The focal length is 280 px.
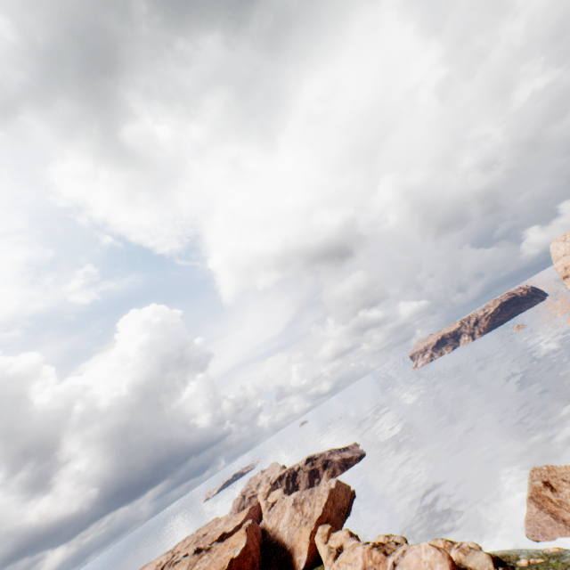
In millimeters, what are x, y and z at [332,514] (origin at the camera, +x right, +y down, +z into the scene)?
(11013, 53009, 65875)

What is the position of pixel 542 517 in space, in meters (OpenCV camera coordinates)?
(33.61, 30.25, 37.16)

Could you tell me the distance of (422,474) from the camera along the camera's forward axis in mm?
67875

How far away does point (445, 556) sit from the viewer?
32062 millimetres

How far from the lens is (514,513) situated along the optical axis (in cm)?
4197

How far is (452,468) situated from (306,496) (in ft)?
122

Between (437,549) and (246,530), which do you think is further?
(246,530)

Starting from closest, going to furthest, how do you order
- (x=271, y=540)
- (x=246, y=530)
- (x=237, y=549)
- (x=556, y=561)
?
(x=556, y=561)
(x=237, y=549)
(x=246, y=530)
(x=271, y=540)

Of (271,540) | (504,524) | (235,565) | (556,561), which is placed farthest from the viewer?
(271,540)

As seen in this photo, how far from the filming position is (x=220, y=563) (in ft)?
190

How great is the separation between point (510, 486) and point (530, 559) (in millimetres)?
17245

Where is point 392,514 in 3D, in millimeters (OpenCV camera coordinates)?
(22570, 48231, 59938)

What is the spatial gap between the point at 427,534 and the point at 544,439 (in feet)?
93.7

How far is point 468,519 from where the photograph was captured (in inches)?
1816

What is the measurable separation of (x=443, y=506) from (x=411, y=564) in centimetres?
2612

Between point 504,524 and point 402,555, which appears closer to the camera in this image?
point 402,555

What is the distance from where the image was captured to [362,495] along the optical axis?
250ft

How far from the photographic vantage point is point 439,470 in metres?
65.0

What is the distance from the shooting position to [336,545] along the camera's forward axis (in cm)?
5409

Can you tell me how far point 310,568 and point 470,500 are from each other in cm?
3381

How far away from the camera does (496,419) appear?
71500 mm

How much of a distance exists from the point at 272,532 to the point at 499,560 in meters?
60.1
